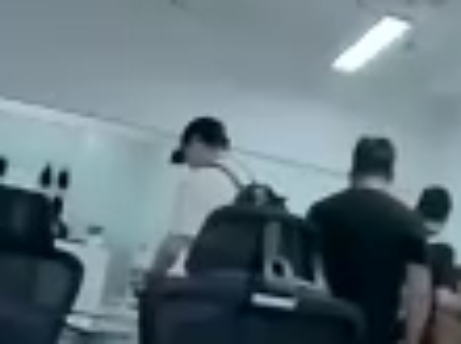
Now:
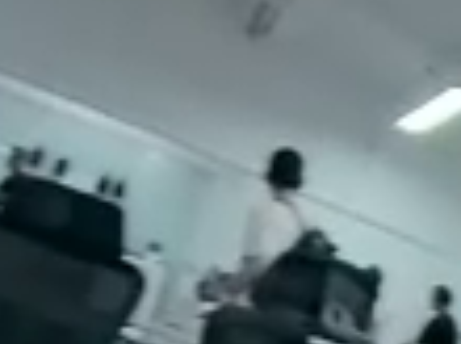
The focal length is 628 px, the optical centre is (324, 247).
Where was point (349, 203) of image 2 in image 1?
[292, 152]
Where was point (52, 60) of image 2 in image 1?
out of view
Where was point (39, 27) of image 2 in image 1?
out of view
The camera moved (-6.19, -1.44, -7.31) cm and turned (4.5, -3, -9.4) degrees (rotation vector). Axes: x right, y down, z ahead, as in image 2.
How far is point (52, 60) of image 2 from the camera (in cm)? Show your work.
Same point in image 1: out of view, so can't triangulate
Depth by eye ~ 493.4 cm
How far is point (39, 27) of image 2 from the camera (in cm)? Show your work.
Same point in image 1: out of view, so can't triangulate
Depth by eye ~ 486.7 cm
